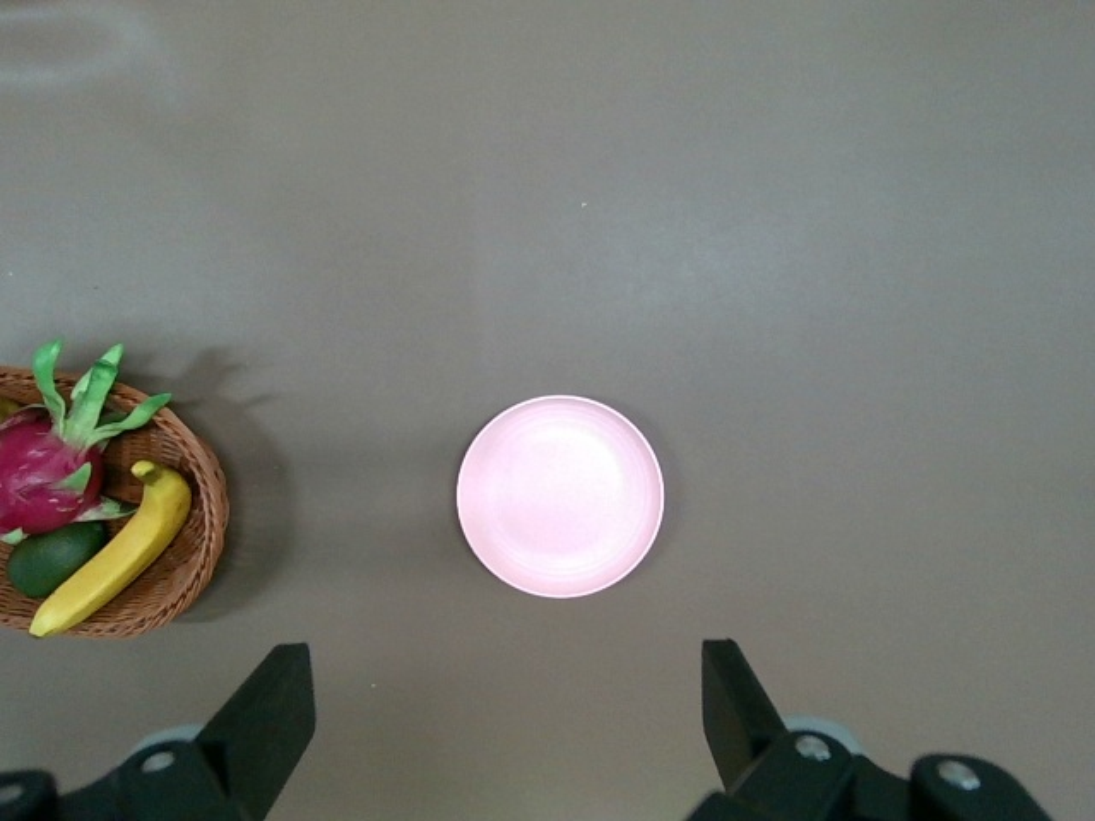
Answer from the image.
Input: 10 inches: is the pink plate wider than that? True or false?
Output: False
Input: Estimate the camera's range to the wicker basket.
Output: 25.0 inches
